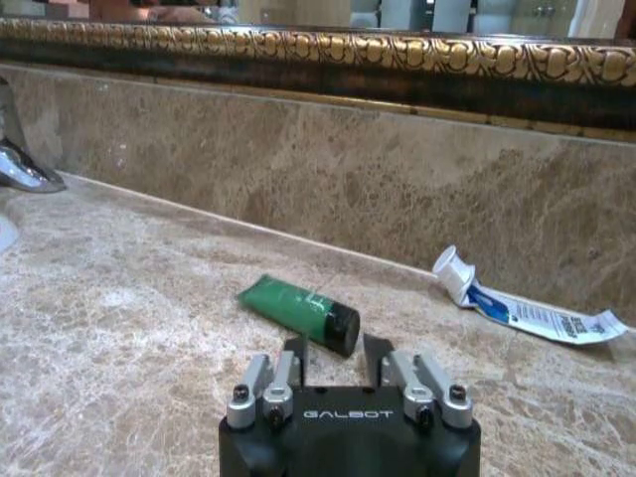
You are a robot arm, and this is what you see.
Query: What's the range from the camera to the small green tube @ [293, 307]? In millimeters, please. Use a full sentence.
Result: In this image, the depth of the small green tube @ [293, 307] is roughly 241 millimeters.
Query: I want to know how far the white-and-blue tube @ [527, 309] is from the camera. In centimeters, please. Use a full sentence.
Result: The estimated depth of the white-and-blue tube @ [527, 309] from the camera is 30.3 centimeters.
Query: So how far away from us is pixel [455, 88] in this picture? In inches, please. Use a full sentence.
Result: Pixel [455, 88] has a depth from the camera of 12.1 inches.
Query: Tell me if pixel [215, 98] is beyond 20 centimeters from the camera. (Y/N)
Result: Y
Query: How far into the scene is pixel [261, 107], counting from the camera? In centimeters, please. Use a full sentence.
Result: The distance from the camera to pixel [261, 107] is 38.8 centimeters.
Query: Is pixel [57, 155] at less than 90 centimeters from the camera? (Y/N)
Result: Y
